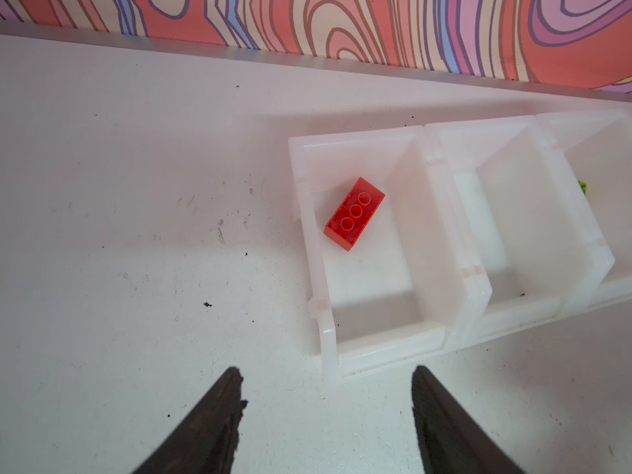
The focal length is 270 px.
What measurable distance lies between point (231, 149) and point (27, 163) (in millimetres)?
189

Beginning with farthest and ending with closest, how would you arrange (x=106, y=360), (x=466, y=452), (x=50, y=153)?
(x=50, y=153)
(x=106, y=360)
(x=466, y=452)

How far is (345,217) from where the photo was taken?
10.10 inches

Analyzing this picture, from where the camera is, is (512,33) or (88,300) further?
(512,33)

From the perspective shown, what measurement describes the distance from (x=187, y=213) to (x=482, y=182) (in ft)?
1.088

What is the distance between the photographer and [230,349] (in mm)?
239

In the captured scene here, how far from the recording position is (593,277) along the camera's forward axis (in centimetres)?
22.1

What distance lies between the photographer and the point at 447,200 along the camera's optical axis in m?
0.213

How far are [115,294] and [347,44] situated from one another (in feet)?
1.245

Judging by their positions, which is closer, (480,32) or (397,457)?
(397,457)

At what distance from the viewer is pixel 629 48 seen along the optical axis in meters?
0.353

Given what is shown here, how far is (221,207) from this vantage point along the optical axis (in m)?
0.274

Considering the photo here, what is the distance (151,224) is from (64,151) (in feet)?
0.376

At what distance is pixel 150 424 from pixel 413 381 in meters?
0.228

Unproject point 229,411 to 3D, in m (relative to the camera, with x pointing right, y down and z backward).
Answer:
(-0.026, 0.050, -0.084)

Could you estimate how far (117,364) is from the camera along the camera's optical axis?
229mm

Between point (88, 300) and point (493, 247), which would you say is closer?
point (88, 300)

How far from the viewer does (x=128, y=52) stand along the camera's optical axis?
314 millimetres

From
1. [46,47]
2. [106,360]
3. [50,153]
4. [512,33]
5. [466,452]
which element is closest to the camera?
[466,452]

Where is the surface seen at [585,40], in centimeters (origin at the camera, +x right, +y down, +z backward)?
(37.2, -25.3, -34.5)

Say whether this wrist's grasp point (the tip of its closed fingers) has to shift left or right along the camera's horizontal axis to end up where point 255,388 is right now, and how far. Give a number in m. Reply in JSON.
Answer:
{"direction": "left", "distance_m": 0.054}

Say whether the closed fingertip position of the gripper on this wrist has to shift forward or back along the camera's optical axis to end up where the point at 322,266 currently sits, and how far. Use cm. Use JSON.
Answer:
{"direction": "forward", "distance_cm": 9.4}

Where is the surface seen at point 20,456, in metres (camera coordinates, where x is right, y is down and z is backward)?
(-0.216, 0.151, -0.208)

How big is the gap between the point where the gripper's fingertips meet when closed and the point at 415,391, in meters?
0.031

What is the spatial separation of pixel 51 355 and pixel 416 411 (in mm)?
285

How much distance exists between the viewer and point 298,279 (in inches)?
10.29

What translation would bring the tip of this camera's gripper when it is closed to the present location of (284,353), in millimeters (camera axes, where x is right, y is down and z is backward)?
(-31, 49, -148)
